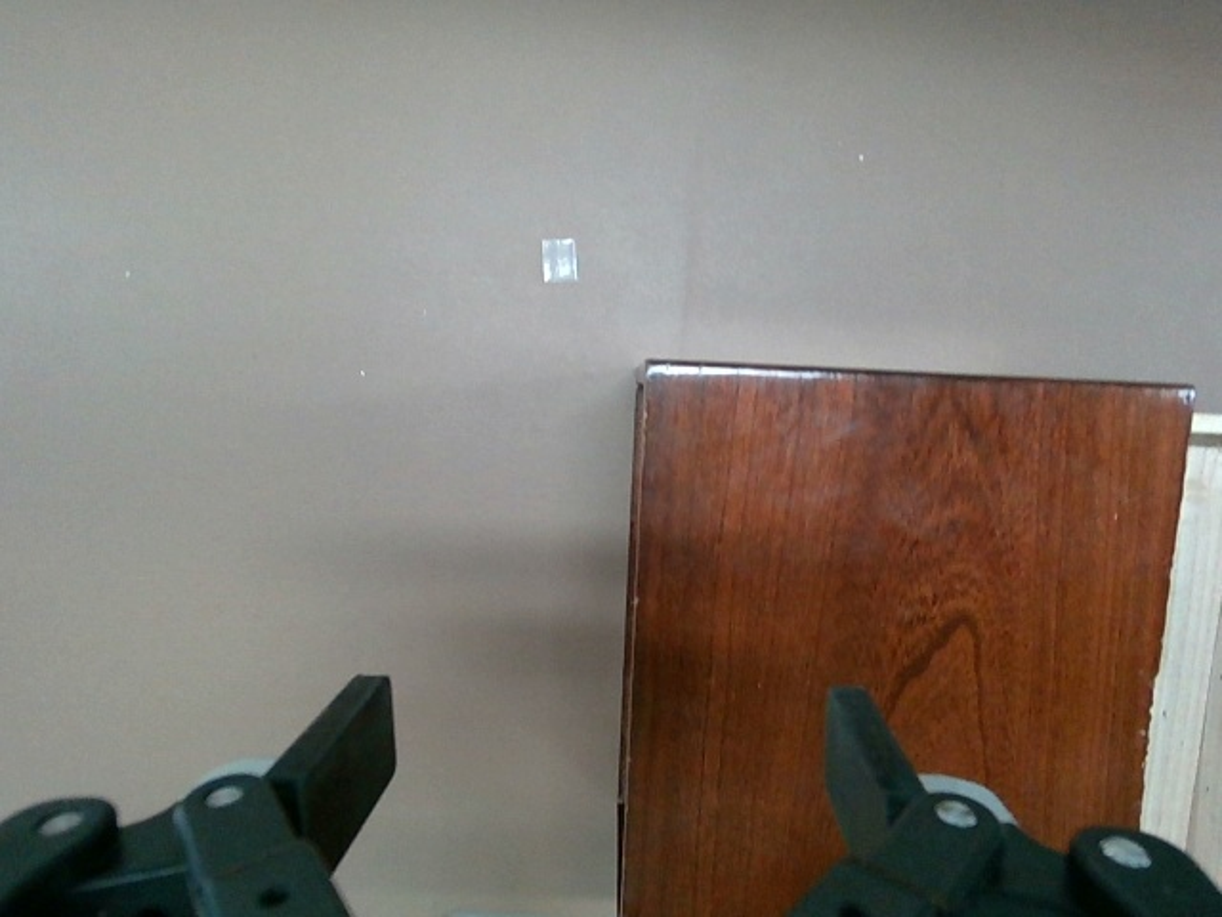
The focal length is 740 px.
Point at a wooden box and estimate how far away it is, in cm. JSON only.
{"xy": [898, 612], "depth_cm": 35.2}
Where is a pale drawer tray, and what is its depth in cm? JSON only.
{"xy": [1188, 631], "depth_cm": 44.9}
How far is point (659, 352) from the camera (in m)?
0.55
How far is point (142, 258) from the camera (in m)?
0.54
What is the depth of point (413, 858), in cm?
58.9
